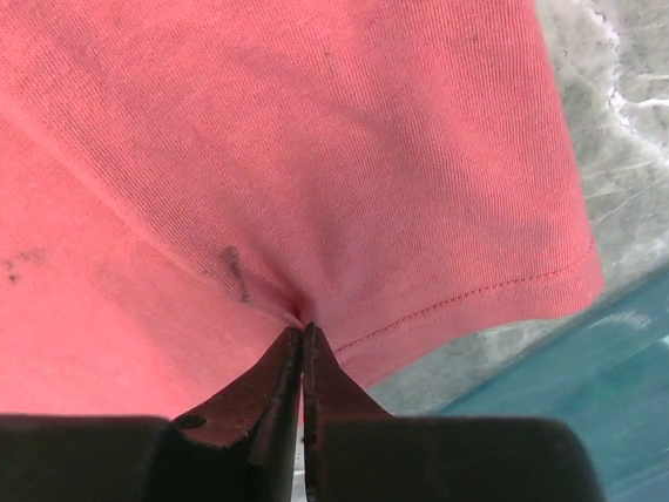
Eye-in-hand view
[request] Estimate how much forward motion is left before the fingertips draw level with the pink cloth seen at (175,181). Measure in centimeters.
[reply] about 0.8 cm
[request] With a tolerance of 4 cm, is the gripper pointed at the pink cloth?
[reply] no
